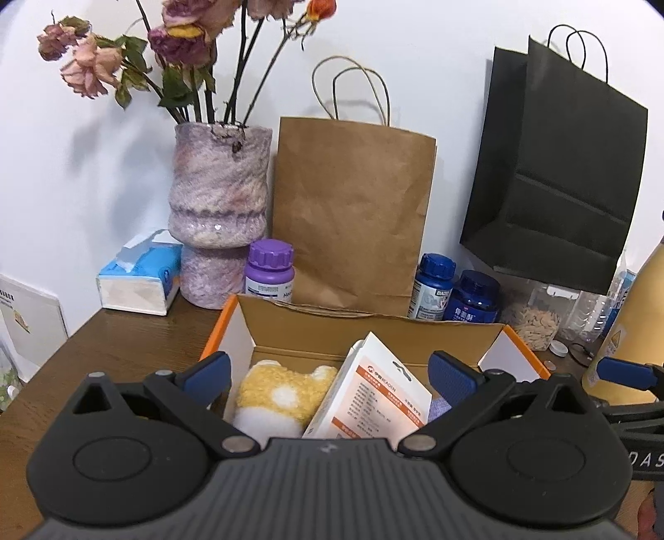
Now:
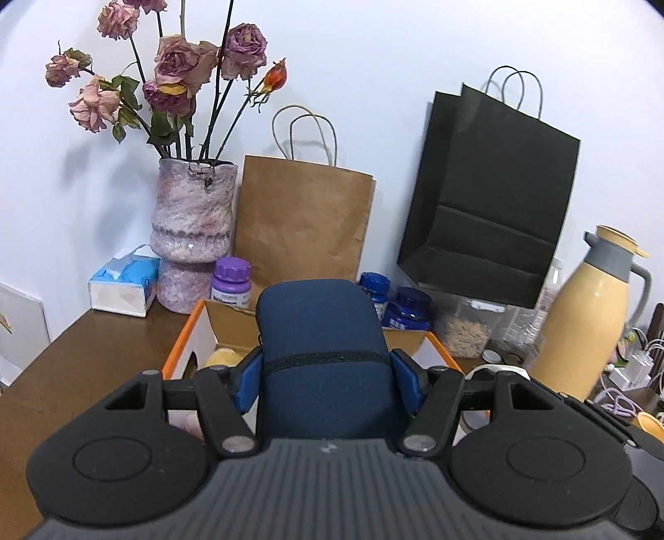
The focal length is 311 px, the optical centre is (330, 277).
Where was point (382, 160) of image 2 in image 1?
[441, 123]
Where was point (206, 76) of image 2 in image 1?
[228, 16]
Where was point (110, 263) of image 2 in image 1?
[121, 254]
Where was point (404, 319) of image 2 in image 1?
[471, 308]
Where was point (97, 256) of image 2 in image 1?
[112, 247]
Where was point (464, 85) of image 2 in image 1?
[530, 39]
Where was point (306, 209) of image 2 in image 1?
[360, 178]
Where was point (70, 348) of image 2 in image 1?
[75, 359]
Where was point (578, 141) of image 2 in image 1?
[646, 111]
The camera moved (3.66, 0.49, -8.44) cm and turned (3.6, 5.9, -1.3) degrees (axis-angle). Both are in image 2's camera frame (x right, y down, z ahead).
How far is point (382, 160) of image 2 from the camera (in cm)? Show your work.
Match in image 1: (441, 123)
Lens distortion: too large to triangulate
Depth by eye ≈ 51.2 cm
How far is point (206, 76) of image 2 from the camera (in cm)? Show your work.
Match in image 1: (228, 16)
Lens distortion: too large to triangulate
Depth by eye ≈ 28.9 cm
